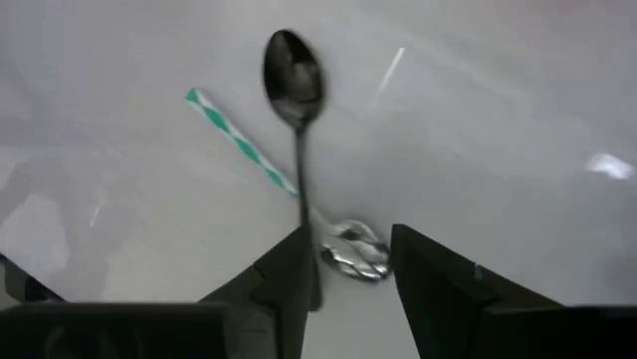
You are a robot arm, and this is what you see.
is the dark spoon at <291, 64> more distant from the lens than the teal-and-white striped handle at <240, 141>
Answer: No.
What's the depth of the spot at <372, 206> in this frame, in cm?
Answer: That's 20.4 centimeters.
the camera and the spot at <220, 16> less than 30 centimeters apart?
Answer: Yes.
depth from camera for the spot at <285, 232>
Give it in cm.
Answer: 22.1 centimeters.
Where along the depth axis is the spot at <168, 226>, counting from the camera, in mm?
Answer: 242 millimeters or so.
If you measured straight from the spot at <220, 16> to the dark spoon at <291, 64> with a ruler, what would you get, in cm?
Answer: Looks like 6.5 centimeters.
